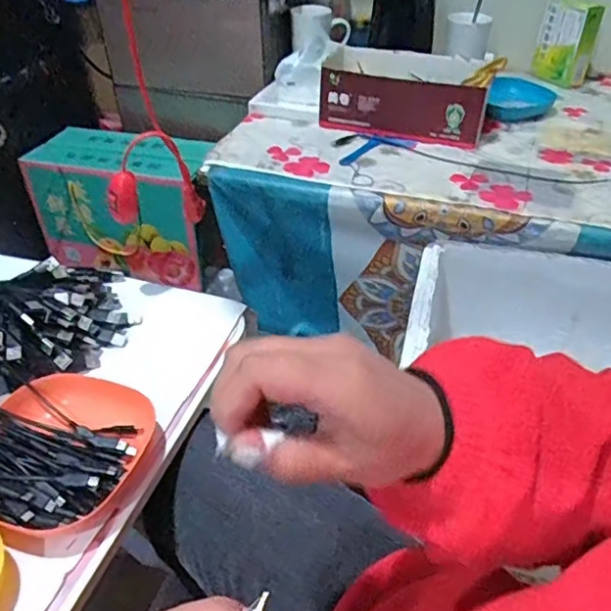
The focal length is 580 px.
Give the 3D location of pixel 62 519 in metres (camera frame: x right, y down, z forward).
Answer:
(-0.168, 0.148, 0.399)

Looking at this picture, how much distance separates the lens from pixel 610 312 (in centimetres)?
78.9

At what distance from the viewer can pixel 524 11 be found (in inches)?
55.32

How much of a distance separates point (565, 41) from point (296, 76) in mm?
497

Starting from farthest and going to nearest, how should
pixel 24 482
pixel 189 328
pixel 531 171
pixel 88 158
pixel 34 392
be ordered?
pixel 88 158 > pixel 531 171 > pixel 189 328 > pixel 34 392 > pixel 24 482

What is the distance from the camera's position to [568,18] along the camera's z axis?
3.247ft

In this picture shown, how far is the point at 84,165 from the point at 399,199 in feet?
1.840

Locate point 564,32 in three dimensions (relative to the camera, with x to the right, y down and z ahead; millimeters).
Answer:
(455, -479, 1012)

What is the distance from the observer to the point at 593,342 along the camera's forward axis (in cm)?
82.5

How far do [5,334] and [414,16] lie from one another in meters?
0.823

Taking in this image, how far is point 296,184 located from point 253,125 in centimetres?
20.8

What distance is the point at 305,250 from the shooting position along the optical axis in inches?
34.25

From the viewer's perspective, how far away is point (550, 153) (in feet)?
2.796

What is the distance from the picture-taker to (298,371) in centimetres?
25.1

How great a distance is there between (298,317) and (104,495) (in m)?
0.569

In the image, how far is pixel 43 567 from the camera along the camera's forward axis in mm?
402

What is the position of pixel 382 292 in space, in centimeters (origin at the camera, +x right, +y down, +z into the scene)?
(11.9, -2.1, 89.5)

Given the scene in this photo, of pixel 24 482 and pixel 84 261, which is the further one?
pixel 84 261

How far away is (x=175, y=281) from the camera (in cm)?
107.0

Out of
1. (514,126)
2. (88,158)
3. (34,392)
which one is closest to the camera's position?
(34,392)

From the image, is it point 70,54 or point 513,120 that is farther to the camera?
point 70,54

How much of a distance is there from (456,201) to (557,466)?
0.498m

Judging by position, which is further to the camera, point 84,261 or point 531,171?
point 84,261
